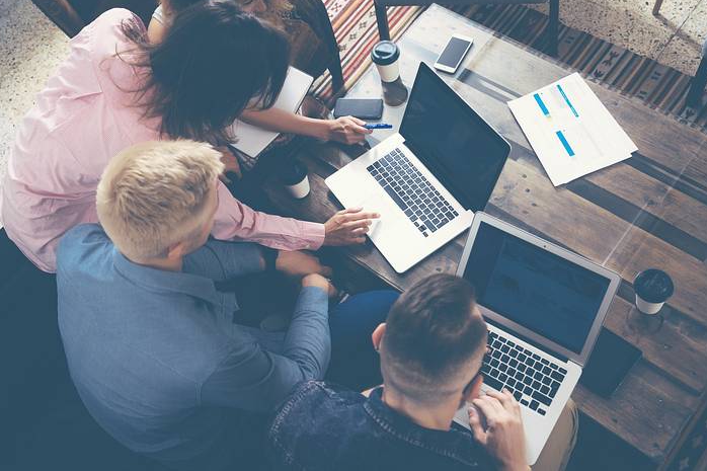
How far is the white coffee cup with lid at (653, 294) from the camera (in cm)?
148.9
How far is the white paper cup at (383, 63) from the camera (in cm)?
190.0
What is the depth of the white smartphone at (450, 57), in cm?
199.3
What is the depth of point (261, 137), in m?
1.985
